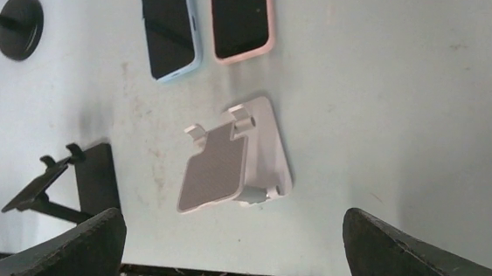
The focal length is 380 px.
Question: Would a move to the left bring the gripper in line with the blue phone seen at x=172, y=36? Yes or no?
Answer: Yes

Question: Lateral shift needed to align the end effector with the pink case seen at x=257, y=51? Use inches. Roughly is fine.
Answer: Right: 1 in

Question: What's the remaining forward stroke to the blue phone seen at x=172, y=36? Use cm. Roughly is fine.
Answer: 34 cm

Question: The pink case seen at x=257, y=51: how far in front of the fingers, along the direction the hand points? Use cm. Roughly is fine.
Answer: 28 cm

